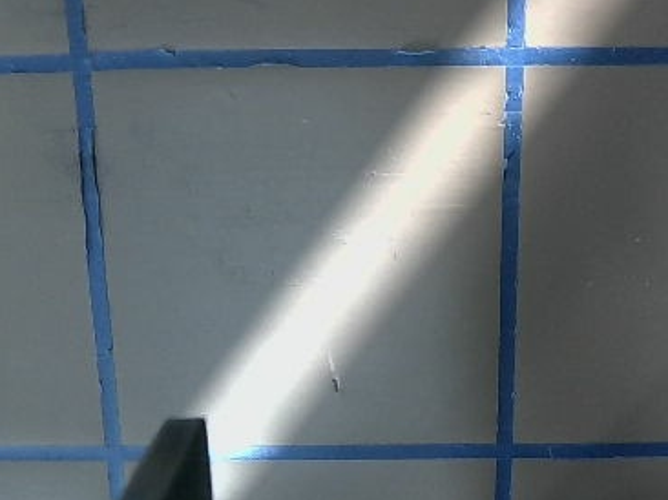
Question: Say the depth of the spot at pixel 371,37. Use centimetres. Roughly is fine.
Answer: 46 cm

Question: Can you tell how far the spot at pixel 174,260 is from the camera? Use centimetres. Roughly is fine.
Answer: 50 cm

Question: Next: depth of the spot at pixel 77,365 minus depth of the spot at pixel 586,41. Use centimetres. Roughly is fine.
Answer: 8 cm

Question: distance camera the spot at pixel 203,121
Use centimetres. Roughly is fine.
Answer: 48 cm

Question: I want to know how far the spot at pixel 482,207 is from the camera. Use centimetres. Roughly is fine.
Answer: 48 cm

